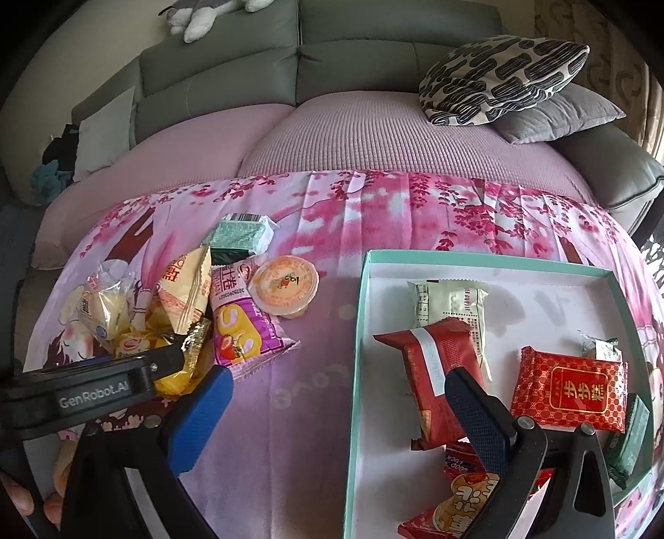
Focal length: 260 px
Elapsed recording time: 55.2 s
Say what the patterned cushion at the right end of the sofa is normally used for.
Resting or leaning on
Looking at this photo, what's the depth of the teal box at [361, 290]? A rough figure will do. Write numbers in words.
seven inches
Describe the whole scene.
A table covered with a pink printed cloth stands in front of a grey-green sofa with pink seat covers. Packaged snacks are piled on the left of the cloth, and more lie in a white tray with a green rim on the right. Black gripper parts reach in from the bottom of the view.
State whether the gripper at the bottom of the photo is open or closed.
Open
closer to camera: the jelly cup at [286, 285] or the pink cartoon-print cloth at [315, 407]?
the pink cartoon-print cloth
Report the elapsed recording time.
55.2 s
